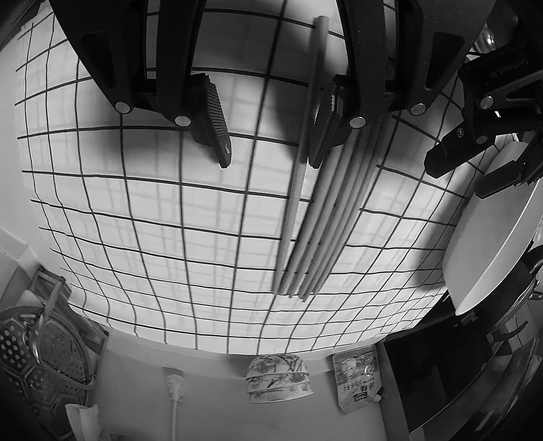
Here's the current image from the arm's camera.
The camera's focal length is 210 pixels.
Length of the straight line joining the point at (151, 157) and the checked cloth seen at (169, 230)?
63 mm.
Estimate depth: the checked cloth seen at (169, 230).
157 mm.
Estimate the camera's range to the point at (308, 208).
155 mm.
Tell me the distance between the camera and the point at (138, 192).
136 mm.
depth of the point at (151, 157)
123 mm.
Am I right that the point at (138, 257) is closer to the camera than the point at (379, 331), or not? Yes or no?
Yes.
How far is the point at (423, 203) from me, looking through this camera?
161 mm.
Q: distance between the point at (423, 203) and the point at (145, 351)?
555 mm.
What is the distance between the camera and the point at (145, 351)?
319 mm.
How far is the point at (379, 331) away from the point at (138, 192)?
437 mm.
